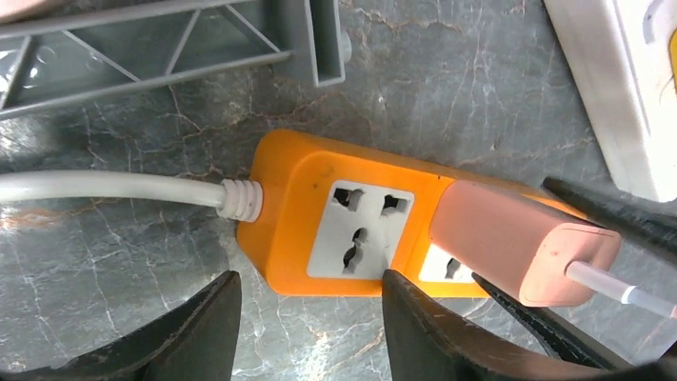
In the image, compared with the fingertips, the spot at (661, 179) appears higher.
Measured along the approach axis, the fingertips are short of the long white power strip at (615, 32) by 2.9 inches.
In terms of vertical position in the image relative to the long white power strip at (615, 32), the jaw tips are further down.
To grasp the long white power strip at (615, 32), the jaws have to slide right.
